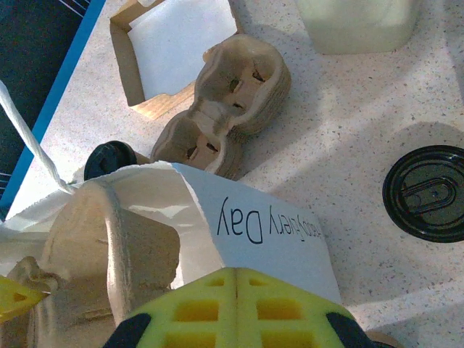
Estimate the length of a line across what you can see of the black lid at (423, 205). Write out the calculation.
Actual span: about 8.6 cm
Endpoints: (423, 147), (423, 238)
Span in pixels = 238 - 147 = 91 px
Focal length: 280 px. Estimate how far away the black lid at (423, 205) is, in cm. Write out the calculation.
Depth = focal length * actual span / span in pixels = 280 * 8.6 / 91 = 26.5 cm
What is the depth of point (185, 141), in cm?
38.3
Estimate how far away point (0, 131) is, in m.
0.648
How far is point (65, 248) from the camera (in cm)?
16.2
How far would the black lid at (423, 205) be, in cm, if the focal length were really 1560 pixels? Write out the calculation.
Depth = focal length * actual span / span in pixels = 1560 * 8.6 / 91 = 147.4 cm
